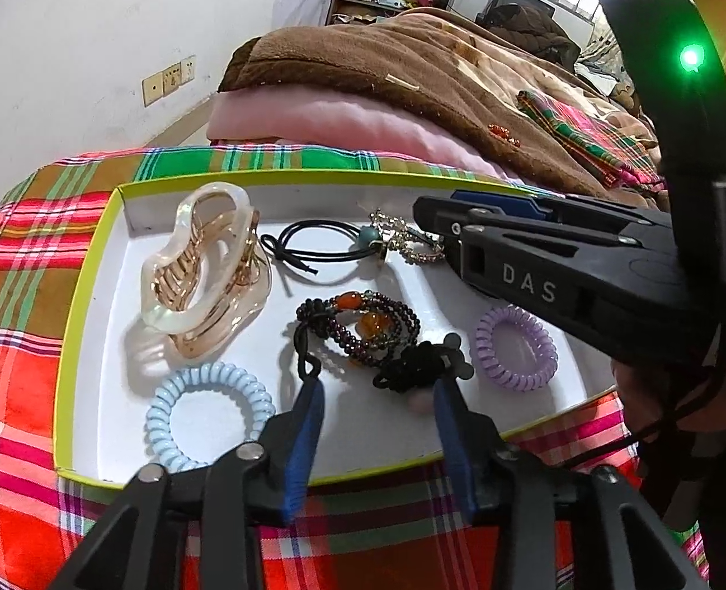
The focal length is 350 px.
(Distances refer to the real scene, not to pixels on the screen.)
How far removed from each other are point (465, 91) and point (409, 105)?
16.5cm

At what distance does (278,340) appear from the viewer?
0.154 m

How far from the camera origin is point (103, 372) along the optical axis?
0.408ft

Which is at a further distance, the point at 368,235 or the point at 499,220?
the point at 368,235

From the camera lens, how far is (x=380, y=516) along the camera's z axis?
11.8 cm

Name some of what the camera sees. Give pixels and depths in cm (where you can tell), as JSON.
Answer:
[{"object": "beaded bracelet", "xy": [361, 326]}, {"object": "shallow box", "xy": [86, 303], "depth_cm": 11.8}]

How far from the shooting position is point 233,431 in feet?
0.410

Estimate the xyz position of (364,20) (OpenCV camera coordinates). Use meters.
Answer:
(-0.012, -1.685, 1.624)

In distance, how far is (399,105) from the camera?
13.35 inches

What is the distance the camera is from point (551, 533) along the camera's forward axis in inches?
1.84

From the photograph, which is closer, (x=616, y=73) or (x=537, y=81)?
(x=537, y=81)

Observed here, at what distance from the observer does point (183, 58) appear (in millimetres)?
805

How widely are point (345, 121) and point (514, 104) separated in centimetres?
46.8

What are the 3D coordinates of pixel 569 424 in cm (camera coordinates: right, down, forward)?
(11.4, 7.3, 15.7)

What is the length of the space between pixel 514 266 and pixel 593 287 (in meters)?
0.026

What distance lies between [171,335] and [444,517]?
0.457 feet

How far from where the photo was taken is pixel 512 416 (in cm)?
15.3

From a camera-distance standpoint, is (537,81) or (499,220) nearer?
(499,220)
